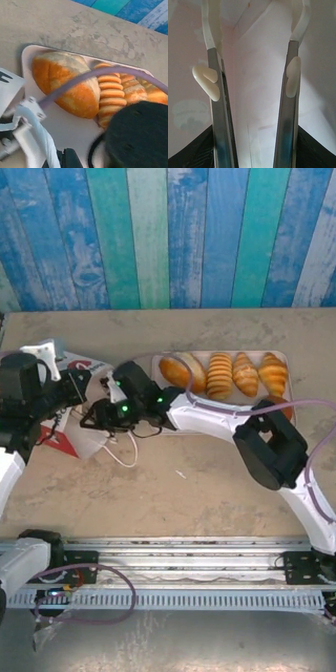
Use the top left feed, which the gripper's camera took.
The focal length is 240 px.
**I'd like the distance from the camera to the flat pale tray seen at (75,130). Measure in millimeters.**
433 millimeters, roughly.

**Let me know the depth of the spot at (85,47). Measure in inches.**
Roughly 22.1 inches from the viewpoint.

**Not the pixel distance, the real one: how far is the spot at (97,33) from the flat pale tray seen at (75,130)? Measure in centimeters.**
It's about 28.4 centimeters.

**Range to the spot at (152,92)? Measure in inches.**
The spot at (152,92) sits about 22.3 inches away.

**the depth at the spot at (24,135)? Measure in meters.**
The depth is 0.179 meters.

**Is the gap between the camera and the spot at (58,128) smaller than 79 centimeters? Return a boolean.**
true

